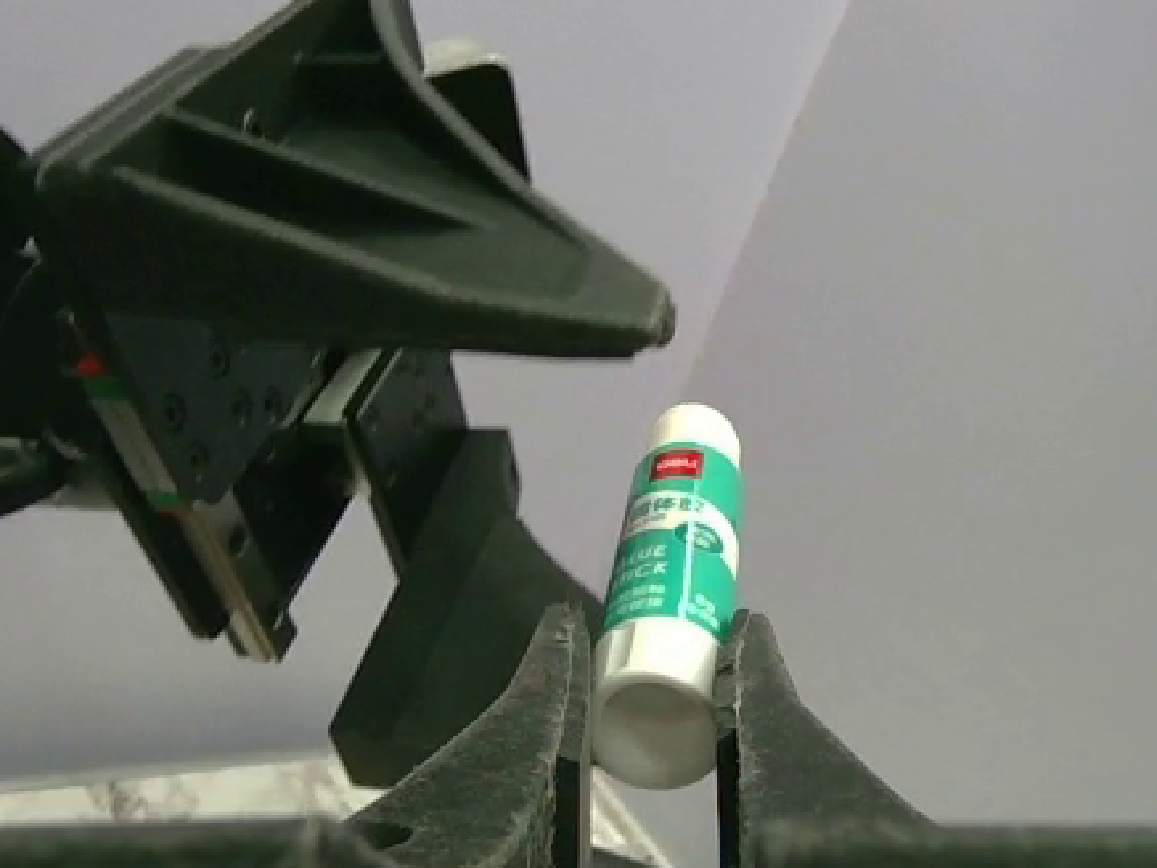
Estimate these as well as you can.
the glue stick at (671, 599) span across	1.7 centimeters
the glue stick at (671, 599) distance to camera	13.4 centimeters
